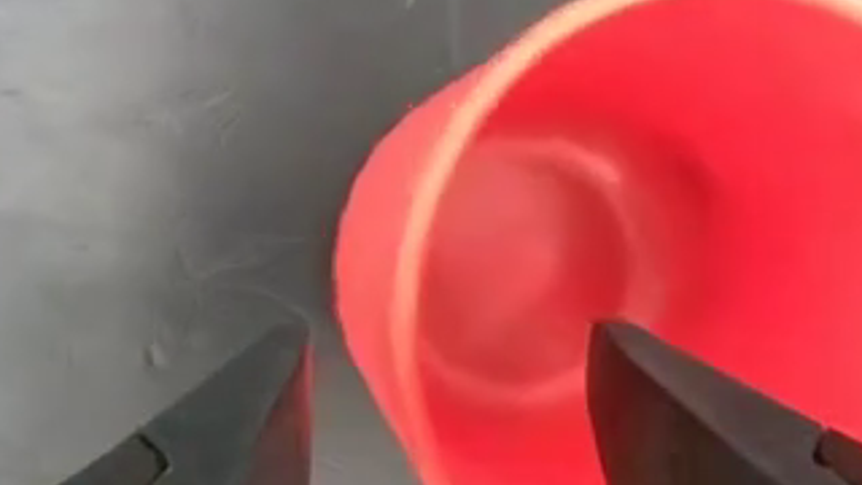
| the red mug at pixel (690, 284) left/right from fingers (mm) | right 55 |
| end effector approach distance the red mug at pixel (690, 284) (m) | 0.068 |
